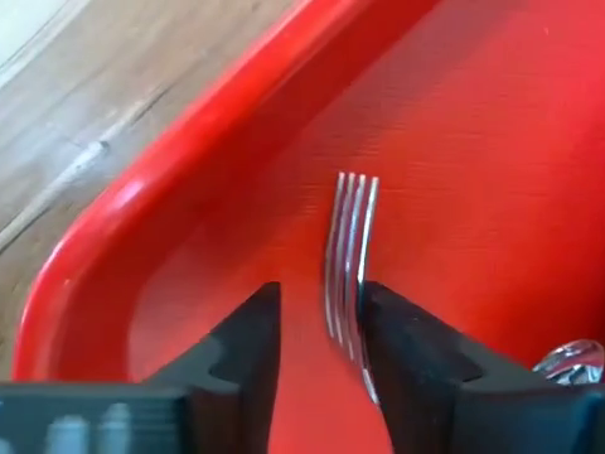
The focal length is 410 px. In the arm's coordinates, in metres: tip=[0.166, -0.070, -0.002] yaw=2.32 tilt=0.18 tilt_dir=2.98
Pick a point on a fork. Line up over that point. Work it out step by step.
Fork: pixel (354, 207)
Going straight down, the gripper lands at: (321, 293)
Gap right in the image ≈ 0.009 m
Gap up in the image ≈ 0.024 m
Image right, in the arm's axes = (cos(yaw), sin(yaw)) = (cos(2.32), sin(2.32)) = (-0.681, 0.732)
Image up, in the arm's axes = (-sin(yaw), cos(yaw)) = (-0.732, -0.681)
Move = gap right · image right + gap up · image up = 0.009 · (-0.681, 0.732) + 0.024 · (-0.732, -0.681) = (-0.024, -0.010) m
Goal = tip + move = (0.166, -0.070) + (-0.024, -0.010) = (0.142, -0.080) m
Distance to move = √((-0.024)² + (-0.010)²) = 0.026 m
Lined up before moving (within 0.02 m)? 0.026 ≥ 0.02, so no
